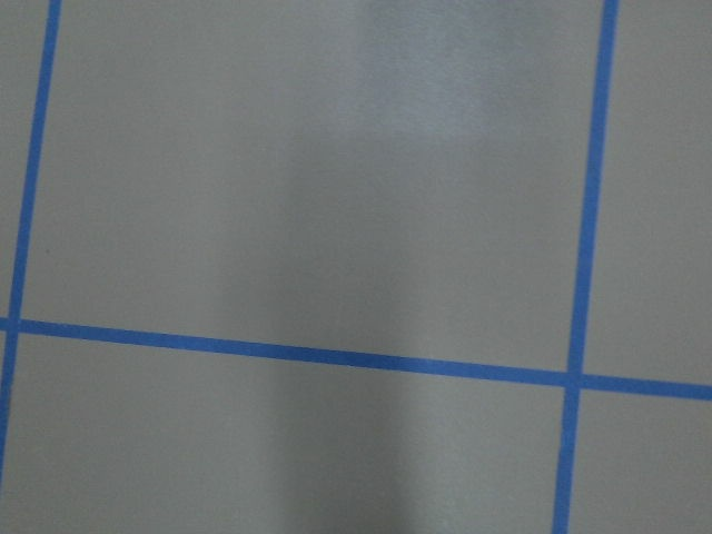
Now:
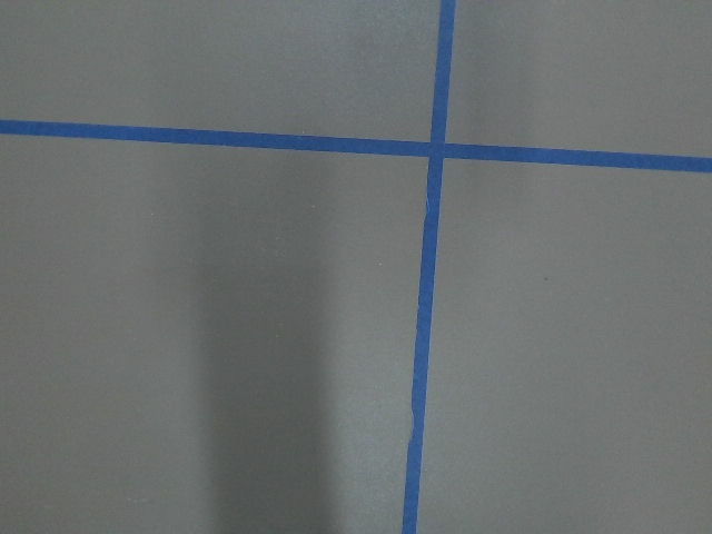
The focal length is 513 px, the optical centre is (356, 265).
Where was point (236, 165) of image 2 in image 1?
[360, 386]
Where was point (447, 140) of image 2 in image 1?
[586, 371]
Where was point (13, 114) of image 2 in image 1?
[137, 324]
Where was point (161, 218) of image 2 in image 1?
[281, 437]
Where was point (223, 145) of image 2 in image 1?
[347, 365]
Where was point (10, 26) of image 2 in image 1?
[139, 238]
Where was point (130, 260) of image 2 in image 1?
[247, 479]
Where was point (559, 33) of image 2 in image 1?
[706, 264]
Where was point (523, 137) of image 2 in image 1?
[668, 371]
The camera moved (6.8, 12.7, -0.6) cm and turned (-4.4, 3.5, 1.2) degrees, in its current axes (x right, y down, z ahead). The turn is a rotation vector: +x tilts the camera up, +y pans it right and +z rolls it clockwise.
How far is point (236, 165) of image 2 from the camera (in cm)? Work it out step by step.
In image 1: (360, 386)
Lens distortion: small
With the camera's turn undone = (360, 386) rotated by (4.4, -3.5, -1.2) degrees = (331, 345)
Disparity in y = 345 - 165 = 180 px
Pixels from centre = 345 - 265 = 80 px
Depth = (focal length * move down - pixels from centre * move ahead) / disparity = (513 * 12.7 - 80 * (-0.6)) / 180 = (6515.1 - (-48)) / 180 = 6563.1 / 180 = 36.5 cm
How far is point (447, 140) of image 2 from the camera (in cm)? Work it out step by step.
In image 1: (586, 371)
Lens distortion: small
With the camera's turn undone = (586, 371) rotated by (4.4, -3.5, -1.2) degrees = (548, 324)
Disparity in y = 324 - 140 = 184 px
Pixels from centre = 324 - 265 = 59 px
Depth = (focal length * move down - pixels from centre * move ahead) / disparity = (513 * 12.7 - 59 * (-0.6)) / 184 = (6515.1 - (-35.4)) / 184 = 6550.5 / 184 = 35.6 cm
